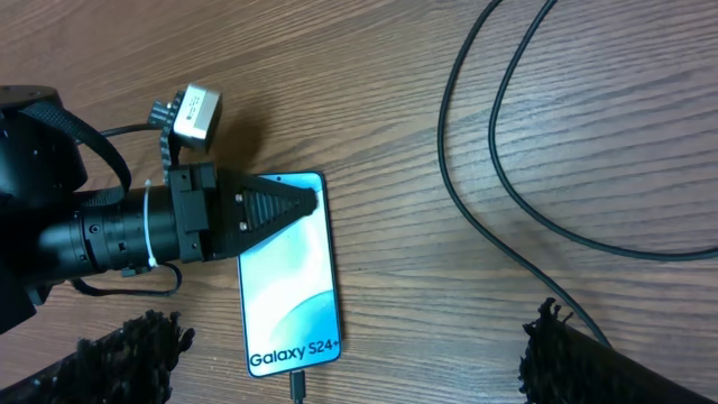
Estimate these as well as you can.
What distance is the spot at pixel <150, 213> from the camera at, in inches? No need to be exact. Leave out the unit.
10

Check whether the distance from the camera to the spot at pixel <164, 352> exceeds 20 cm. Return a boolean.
false

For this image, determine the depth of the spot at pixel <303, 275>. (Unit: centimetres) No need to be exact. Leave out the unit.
31

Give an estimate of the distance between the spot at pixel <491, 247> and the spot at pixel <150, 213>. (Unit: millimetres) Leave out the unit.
243

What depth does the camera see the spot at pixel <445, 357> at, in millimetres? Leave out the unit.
284

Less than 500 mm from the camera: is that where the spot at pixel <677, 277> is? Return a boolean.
true

